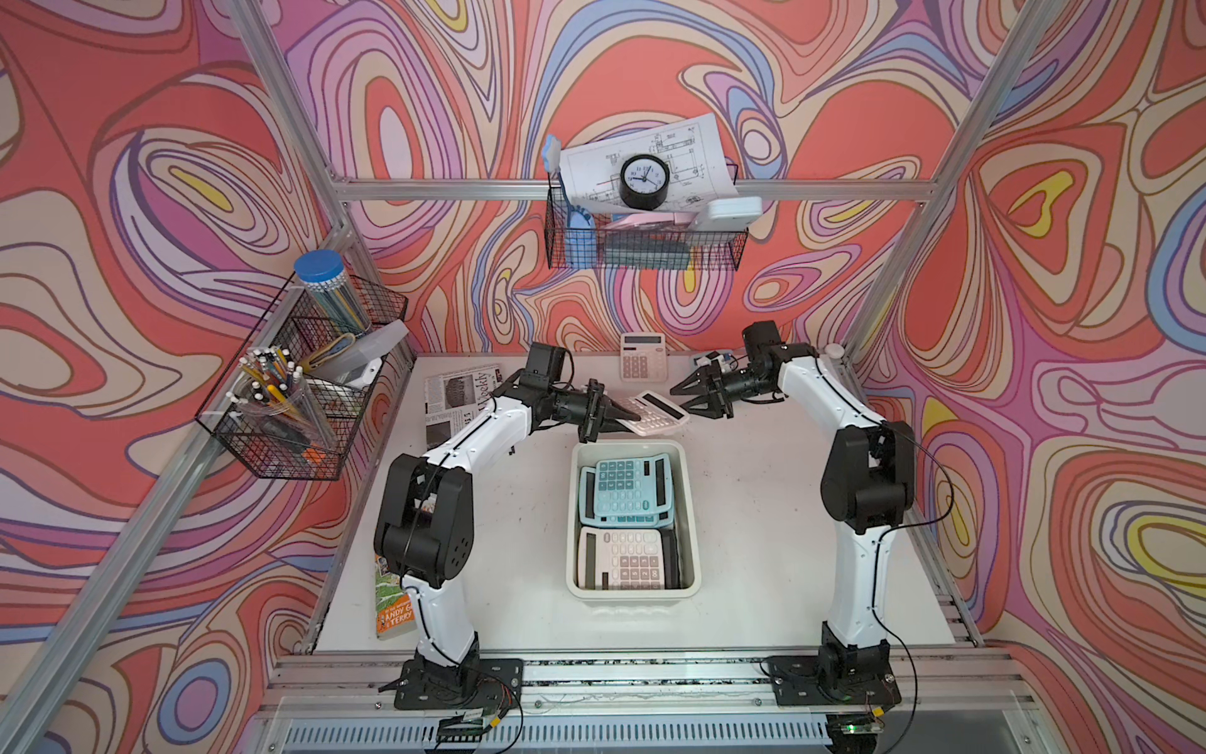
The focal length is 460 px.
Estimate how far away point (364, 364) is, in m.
0.736
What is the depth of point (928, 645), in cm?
84.2
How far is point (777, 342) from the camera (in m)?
0.818
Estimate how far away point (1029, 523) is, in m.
0.735
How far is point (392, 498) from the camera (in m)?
0.507
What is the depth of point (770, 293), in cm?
112.8
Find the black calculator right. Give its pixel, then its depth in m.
(670, 545), 0.813 m
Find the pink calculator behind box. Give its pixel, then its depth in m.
(608, 557), 0.798 m
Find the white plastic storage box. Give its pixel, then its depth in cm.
(632, 538), 82.0 cm
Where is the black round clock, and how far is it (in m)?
(645, 177), 0.799 m
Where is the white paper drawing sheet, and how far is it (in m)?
(693, 152), 0.844 m
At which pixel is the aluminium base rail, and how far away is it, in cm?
(333, 681), 76.7 cm
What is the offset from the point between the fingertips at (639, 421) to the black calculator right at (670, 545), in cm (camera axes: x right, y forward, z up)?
5.5, 0.0, -21.9
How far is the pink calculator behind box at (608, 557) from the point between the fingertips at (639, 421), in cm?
24.1
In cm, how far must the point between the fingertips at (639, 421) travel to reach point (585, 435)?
10.4
